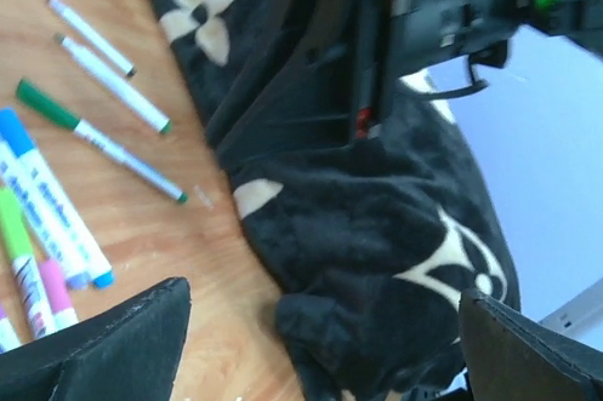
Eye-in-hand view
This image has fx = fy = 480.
Prompt: How deep is the pen at (27, 92) relative to the fingertips, in the gripper's pointing direction?
Response: 18.2 centimeters

Prompt: How far to the side of the end effector does the green cap at (7, 212) lie?
Response: Left: 16.8 centimeters

Prompt: How far do the fingertips need to slide left or right to match up with the pen at (27, 92)?
Response: Left: 19.7 centimeters

Prompt: How far away from the viewer does the green cap at (7, 212) sit?
Response: 24.8 centimeters

